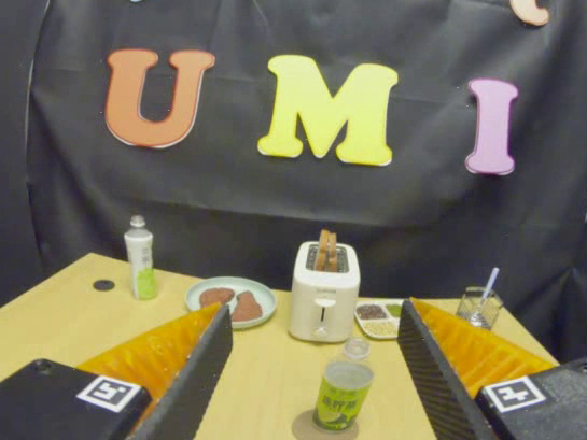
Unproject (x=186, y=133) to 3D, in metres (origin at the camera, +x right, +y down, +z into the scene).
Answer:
(-0.272, -0.241, 0.823)

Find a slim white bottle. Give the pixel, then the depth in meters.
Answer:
(139, 258), 0.682 meters

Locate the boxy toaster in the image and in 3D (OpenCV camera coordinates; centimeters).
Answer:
[324, 293], at (5.4, 15.2, 60.8)

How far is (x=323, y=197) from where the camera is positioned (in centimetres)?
85.5

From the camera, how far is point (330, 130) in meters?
0.818

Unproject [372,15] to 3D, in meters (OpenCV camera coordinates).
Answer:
(0.202, -0.602, 0.733)

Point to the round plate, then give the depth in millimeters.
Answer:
(205,296), 745 millimeters

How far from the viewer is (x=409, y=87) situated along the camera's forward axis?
0.783 meters

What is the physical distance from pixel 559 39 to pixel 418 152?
2.230 ft

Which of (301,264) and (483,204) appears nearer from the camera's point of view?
(301,264)

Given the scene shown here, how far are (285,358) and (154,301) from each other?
1.079 feet

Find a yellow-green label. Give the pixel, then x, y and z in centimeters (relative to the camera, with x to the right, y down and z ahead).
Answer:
(344, 393), at (5.5, 23.9, 35.8)

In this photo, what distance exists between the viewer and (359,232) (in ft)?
2.854

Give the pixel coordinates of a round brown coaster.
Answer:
(307,433)

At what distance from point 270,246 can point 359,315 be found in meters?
0.305

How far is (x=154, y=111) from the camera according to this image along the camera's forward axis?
31.84 inches

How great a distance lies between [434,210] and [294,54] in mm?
581

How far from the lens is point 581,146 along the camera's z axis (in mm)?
773

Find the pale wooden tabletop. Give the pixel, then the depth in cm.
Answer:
[65,325], 52.9 cm

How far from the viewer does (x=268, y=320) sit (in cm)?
73.2

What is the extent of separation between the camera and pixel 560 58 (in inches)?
27.97

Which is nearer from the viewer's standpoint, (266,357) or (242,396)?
(242,396)
